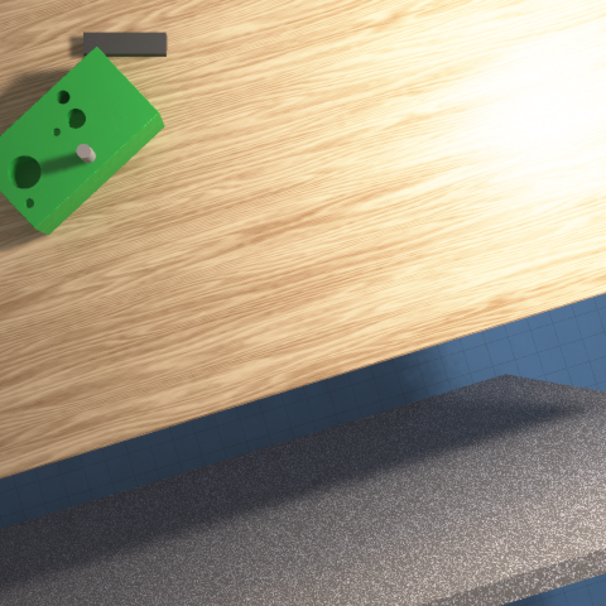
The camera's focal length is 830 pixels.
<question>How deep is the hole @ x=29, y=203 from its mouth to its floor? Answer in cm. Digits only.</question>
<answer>0.6</answer>
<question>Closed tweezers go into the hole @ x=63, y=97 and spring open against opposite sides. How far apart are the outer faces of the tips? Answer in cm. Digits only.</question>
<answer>1.5</answer>
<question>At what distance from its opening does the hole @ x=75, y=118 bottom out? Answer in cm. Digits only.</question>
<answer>1.6</answer>
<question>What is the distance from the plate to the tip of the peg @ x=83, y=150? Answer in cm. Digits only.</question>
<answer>2.6</answer>
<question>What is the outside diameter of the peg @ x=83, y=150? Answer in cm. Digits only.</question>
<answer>1.5</answer>
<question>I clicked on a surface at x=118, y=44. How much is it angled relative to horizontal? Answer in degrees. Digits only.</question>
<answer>0</answer>
